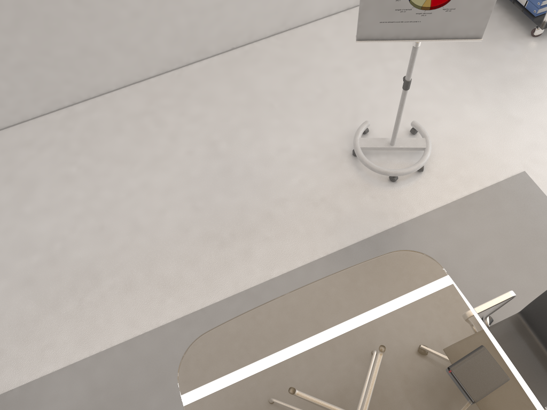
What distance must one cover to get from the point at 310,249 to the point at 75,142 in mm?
2044

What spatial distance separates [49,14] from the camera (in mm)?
3259

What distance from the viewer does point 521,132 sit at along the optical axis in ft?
11.4

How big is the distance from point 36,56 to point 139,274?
1.80 meters

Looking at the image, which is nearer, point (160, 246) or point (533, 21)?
point (160, 246)

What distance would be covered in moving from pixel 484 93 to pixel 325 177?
146 centimetres

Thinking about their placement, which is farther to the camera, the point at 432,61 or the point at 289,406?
the point at 432,61

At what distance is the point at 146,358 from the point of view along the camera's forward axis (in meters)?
2.82

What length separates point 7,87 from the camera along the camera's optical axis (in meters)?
3.57

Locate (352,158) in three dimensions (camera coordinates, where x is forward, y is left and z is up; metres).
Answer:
(3.46, -0.58, 0.34)

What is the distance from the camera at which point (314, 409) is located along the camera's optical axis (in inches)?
77.1

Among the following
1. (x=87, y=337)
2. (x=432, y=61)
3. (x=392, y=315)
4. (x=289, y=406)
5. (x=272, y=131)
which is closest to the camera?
(x=289, y=406)

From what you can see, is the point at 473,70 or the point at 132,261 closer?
the point at 132,261

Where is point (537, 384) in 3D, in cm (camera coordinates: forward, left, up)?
(222, -124, -84)

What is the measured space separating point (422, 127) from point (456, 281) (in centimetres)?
114

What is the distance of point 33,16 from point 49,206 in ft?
4.29

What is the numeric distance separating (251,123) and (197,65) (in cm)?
81

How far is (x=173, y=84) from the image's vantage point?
156 inches

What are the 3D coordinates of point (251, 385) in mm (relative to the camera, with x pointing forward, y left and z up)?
(2022, 95, -772)

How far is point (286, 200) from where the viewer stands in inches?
131

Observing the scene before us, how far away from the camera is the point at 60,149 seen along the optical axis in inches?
145

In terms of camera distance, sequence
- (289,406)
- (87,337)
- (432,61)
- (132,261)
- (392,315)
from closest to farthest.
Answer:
(289,406) < (392,315) < (87,337) < (132,261) < (432,61)

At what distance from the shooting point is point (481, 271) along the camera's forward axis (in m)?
2.95
